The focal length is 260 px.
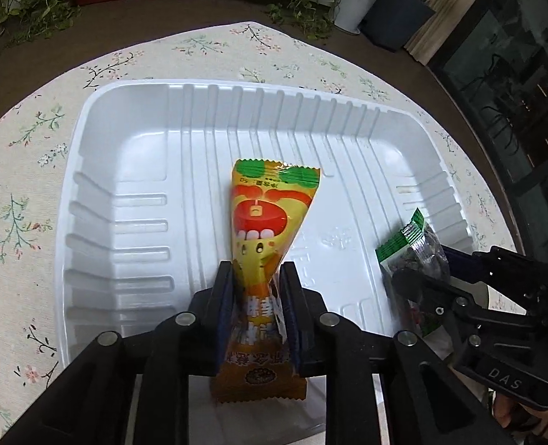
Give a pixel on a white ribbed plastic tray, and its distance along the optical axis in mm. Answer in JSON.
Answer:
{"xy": [130, 154], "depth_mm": 171}

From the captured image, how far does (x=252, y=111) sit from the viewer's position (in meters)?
0.20

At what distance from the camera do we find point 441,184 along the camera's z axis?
22.7cm

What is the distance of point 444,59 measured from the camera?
1.86 meters

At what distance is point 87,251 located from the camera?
0.389 feet

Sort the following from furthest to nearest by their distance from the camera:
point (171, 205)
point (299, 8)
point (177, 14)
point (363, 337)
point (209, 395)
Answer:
1. point (299, 8)
2. point (177, 14)
3. point (171, 205)
4. point (209, 395)
5. point (363, 337)

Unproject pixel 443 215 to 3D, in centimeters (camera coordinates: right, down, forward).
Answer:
(17.4, -0.4, 22.3)

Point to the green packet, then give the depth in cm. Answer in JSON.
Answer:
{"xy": [409, 244], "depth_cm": 17.2}

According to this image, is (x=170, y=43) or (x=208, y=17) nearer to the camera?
(x=170, y=43)

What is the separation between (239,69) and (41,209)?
25.3cm

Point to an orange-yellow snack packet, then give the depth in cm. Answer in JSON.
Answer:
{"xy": [271, 204], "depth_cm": 13.3}

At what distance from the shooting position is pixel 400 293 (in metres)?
0.18

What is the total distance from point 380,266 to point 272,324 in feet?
0.44

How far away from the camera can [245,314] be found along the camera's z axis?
0.357 feet

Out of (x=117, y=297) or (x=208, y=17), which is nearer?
(x=117, y=297)

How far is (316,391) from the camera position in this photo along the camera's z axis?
0.509 ft

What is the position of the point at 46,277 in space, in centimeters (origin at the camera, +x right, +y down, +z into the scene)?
(-15.6, 4.2, 12.4)

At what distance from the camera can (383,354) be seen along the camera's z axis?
67 mm

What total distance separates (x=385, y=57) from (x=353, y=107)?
2.18 meters

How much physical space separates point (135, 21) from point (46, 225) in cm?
159.9
